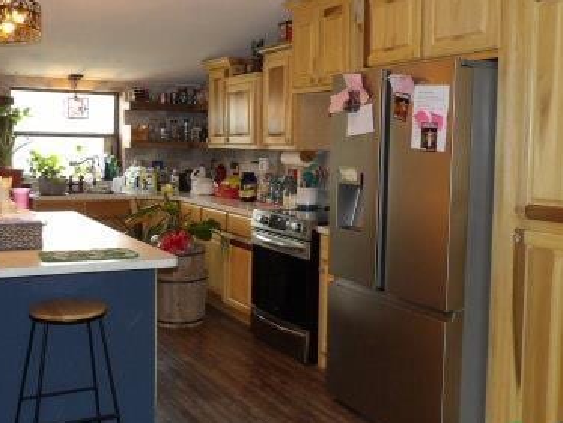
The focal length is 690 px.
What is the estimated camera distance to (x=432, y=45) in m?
3.19

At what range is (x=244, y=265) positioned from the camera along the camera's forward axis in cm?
514

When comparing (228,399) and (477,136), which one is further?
(228,399)

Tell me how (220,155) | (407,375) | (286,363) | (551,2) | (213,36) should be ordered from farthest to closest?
(220,155) > (213,36) > (286,363) > (407,375) > (551,2)

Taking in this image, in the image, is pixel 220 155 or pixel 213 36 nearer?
pixel 213 36

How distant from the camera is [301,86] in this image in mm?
4423

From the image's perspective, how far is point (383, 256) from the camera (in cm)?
332

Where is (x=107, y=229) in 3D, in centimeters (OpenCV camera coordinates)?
(-99, 10, 391)

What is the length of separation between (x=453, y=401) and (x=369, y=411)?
0.54m

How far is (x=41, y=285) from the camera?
9.84 feet

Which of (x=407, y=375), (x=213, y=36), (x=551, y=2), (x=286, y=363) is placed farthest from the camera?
(x=213, y=36)

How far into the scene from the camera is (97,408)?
300 centimetres

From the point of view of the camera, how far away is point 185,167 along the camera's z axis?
7068 mm

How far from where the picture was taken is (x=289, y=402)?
12.0 ft

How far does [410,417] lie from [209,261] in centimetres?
282

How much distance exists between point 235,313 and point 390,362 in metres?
2.21

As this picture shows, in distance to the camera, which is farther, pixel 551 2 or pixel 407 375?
pixel 407 375

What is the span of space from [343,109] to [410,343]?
120cm

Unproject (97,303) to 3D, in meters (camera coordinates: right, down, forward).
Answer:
(-0.76, 0.38, 2.81)

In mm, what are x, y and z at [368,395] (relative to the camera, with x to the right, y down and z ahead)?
(419, 895, 3436)

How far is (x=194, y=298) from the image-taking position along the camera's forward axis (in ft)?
16.5

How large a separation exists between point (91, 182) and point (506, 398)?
15.5 feet

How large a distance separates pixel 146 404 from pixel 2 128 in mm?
3685
